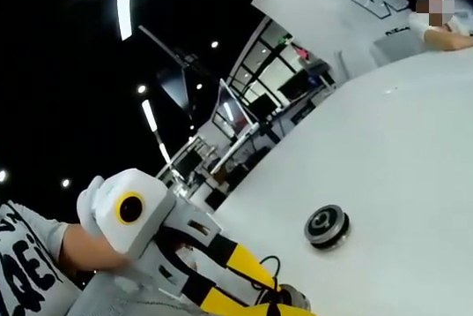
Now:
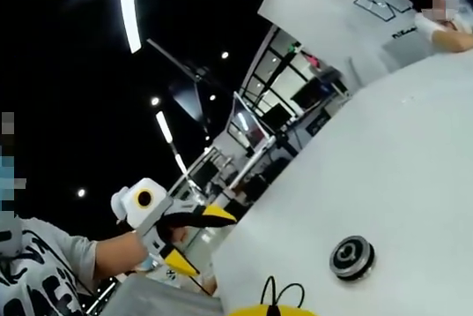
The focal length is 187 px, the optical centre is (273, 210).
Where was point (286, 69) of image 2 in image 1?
[275, 60]
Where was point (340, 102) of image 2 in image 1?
[326, 94]
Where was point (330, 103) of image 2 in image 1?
[317, 95]
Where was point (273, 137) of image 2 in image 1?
[257, 123]
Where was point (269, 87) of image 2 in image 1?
[257, 78]
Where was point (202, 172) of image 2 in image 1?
[185, 161]
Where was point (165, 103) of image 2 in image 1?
[151, 91]
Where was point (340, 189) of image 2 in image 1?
[318, 168]
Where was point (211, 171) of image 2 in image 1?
[195, 160]
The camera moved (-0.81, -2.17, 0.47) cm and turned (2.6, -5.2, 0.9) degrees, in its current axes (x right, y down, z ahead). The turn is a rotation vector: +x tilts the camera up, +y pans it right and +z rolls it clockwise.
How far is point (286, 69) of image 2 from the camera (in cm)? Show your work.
In image 1: (275, 60)
Lens distortion: too large to triangulate
Depth ~ 256.8 cm
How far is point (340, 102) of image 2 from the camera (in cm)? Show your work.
In image 1: (326, 94)
Lens distortion: too large to triangulate
Depth ~ 172.2 cm
